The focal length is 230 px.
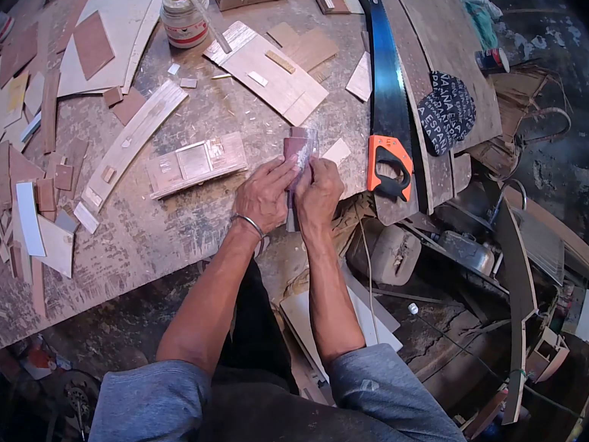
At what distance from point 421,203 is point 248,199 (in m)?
0.450

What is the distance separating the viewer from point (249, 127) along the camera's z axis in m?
0.392

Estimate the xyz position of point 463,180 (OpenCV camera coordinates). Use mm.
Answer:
(554, -135, 606)

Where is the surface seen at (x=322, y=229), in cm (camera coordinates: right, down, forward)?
(4.6, 1.5, 38.0)

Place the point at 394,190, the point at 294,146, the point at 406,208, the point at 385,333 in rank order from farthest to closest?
the point at 385,333
the point at 406,208
the point at 394,190
the point at 294,146

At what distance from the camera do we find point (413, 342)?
978 millimetres

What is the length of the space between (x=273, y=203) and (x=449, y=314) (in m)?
1.315

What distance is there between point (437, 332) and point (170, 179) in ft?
4.445

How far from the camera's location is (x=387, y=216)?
558mm

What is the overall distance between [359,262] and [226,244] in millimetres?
1005

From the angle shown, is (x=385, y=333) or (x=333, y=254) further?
(x=385, y=333)

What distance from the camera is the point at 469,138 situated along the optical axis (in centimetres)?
60.1

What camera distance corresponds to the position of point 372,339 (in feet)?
3.045

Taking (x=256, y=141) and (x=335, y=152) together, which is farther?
(x=335, y=152)

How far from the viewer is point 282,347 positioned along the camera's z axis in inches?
22.46

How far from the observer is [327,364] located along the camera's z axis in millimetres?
332

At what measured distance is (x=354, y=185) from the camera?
0.489 metres

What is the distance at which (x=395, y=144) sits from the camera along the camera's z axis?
0.461m

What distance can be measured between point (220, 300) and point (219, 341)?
55 mm

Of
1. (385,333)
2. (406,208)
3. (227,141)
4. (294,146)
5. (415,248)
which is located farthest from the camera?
(415,248)

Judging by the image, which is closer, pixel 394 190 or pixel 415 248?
pixel 394 190

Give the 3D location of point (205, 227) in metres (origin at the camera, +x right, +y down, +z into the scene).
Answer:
(-0.162, 0.012, 0.406)

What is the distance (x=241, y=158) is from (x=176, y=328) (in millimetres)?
291
